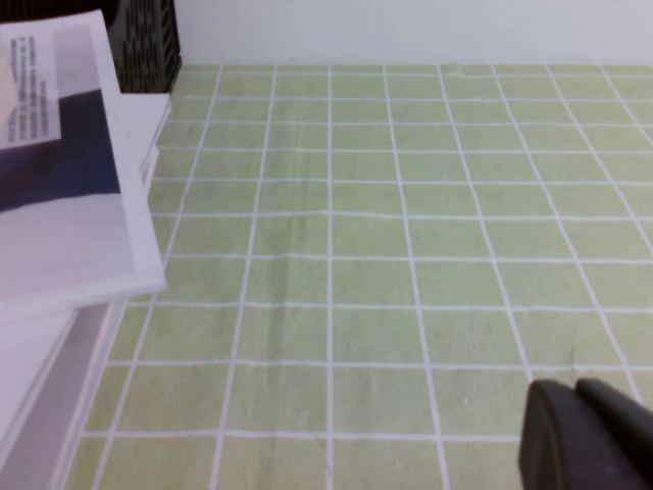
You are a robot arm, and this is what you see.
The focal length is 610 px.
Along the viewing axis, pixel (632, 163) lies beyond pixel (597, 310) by 105 mm.
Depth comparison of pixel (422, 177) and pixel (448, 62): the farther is pixel (448, 62).
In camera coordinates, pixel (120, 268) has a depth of 189 mm.
